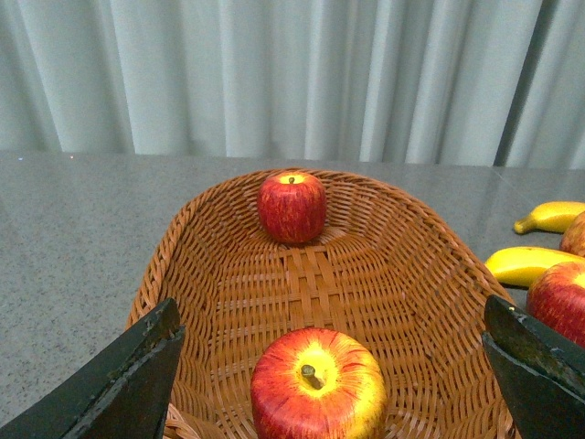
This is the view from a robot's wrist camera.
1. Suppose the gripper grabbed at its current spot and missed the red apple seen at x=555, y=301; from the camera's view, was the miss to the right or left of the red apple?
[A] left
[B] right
[A]
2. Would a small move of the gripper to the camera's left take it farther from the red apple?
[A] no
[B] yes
[B]
